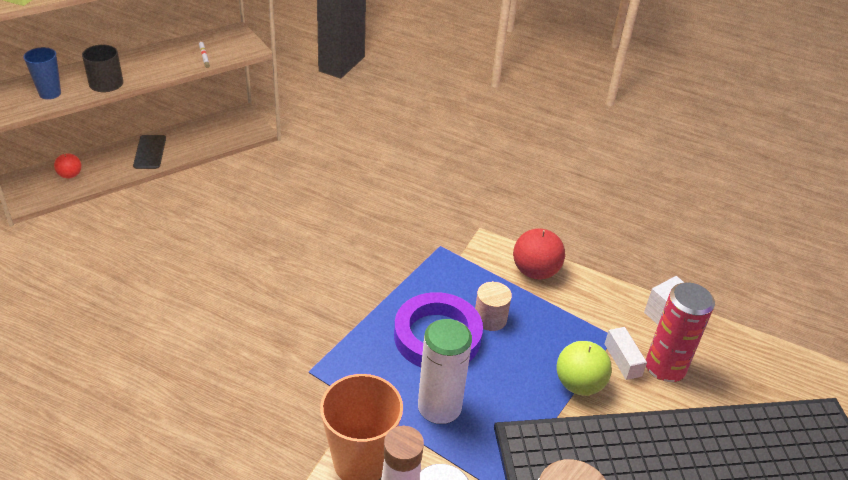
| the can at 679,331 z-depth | 1.05 meters |
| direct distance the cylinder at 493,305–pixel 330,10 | 1.83 meters |
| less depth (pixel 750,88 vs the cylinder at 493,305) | The cylinder at 493,305 |
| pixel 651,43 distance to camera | 3.18 meters |
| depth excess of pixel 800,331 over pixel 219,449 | 0.35 meters |
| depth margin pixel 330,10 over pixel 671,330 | 1.67 meters |
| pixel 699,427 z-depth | 1.04 meters |
